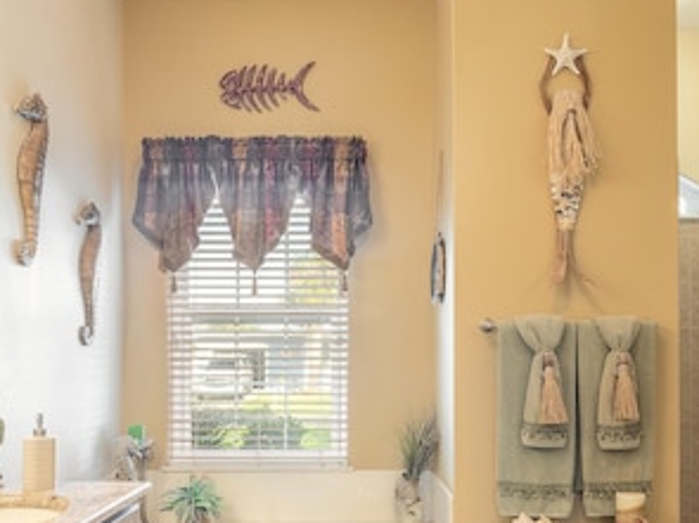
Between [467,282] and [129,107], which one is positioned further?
[129,107]

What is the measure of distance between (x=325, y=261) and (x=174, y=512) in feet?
4.75

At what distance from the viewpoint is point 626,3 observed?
9.86 ft

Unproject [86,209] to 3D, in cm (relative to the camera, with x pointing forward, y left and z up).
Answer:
(323, 113, 21)

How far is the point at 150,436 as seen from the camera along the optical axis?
12.0 ft

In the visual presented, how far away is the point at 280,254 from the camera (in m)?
3.80

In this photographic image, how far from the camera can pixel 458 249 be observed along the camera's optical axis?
2.92 m

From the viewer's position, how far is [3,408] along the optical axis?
2.43 meters

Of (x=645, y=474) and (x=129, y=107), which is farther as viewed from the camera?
(x=129, y=107)

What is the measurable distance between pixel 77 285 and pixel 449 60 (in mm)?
1813

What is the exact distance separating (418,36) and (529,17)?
1.00 metres

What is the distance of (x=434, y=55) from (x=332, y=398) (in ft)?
5.95

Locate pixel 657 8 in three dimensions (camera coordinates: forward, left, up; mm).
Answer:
(3001, -1191, 961)

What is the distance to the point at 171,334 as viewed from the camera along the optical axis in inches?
148

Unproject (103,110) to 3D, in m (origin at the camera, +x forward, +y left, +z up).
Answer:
(3.59, 1.15, 0.69)

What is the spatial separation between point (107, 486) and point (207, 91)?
2.37m

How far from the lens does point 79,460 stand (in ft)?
9.98

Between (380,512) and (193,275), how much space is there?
60.3 inches

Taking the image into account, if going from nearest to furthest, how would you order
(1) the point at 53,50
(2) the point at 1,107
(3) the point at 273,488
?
(2) the point at 1,107
(1) the point at 53,50
(3) the point at 273,488

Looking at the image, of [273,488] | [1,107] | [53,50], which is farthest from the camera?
[273,488]

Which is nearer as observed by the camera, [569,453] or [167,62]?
[569,453]

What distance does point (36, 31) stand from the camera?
2830mm

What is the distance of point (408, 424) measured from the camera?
3.64 metres
